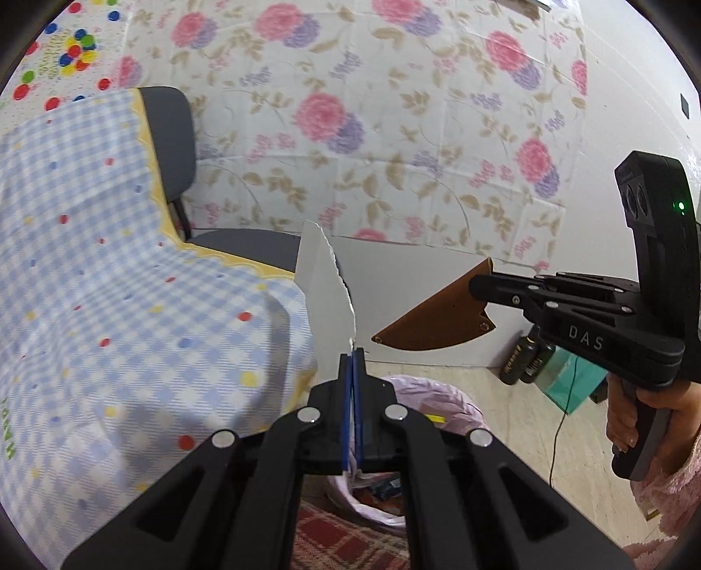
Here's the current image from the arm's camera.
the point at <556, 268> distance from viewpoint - 61 centimetres
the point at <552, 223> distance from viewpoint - 54 centimetres
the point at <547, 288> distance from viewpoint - 15 centimetres
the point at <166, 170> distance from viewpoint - 39 centimetres
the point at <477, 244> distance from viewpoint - 60 centimetres
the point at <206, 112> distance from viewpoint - 46 centimetres
